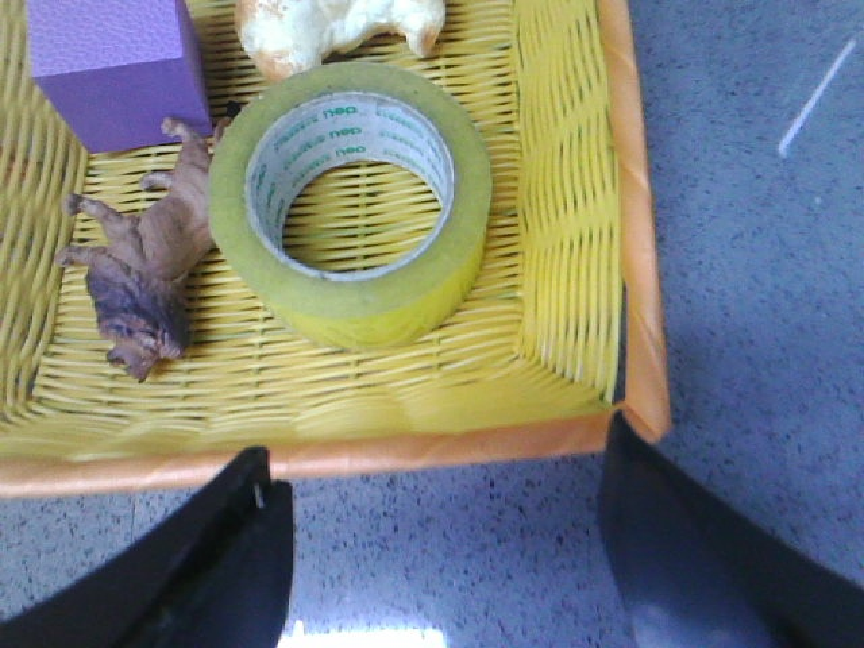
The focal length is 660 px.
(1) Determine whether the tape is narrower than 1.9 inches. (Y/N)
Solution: N.
